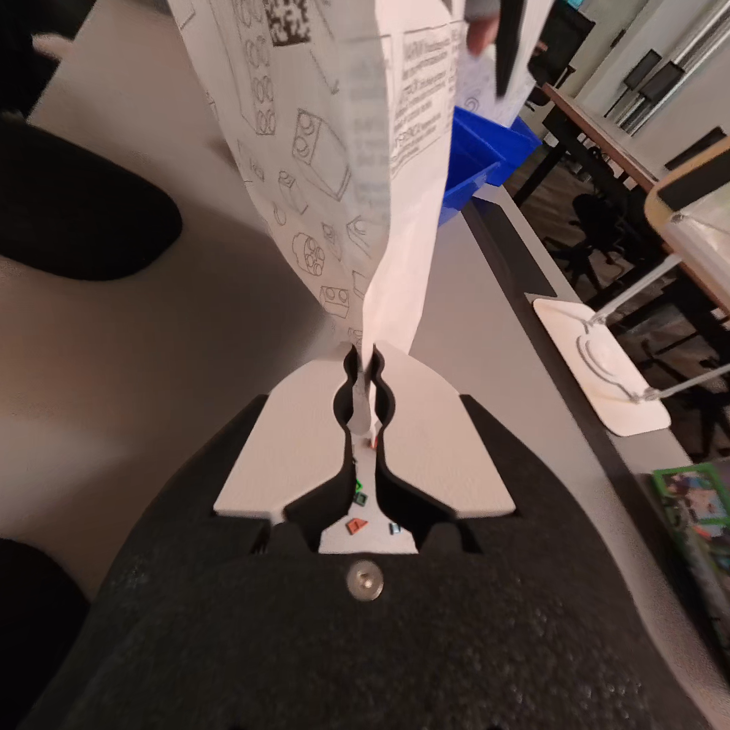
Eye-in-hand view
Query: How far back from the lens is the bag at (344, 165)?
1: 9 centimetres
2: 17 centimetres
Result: 1
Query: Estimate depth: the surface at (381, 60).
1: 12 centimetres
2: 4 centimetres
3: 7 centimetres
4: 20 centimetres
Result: 3
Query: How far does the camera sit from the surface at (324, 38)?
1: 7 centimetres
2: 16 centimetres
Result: 1
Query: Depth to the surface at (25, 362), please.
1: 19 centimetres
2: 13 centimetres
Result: 1
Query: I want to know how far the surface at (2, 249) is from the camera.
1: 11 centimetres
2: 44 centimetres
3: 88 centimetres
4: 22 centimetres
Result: 4
